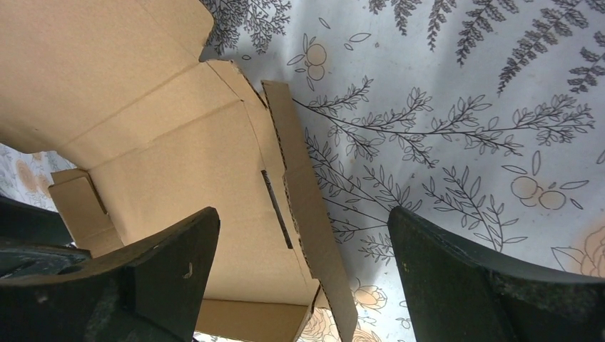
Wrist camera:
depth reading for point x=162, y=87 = 174 millimeters
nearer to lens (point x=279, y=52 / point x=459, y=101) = point x=459, y=101
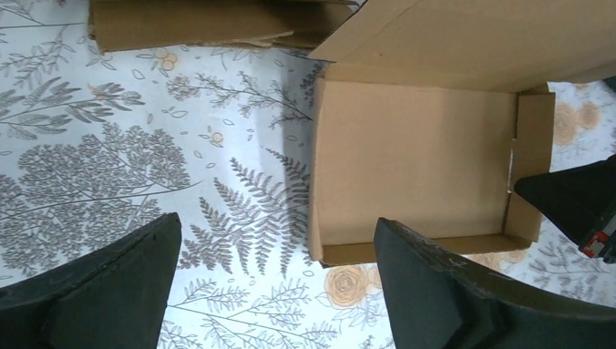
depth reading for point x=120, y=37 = 221 millimeters
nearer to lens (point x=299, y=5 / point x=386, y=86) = point x=299, y=5
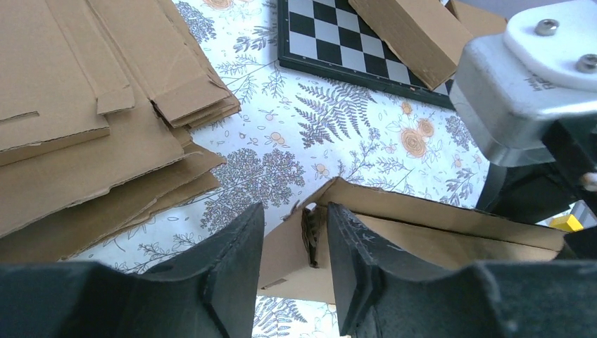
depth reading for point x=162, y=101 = 259 millimeters
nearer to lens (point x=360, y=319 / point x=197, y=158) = point x=360, y=319
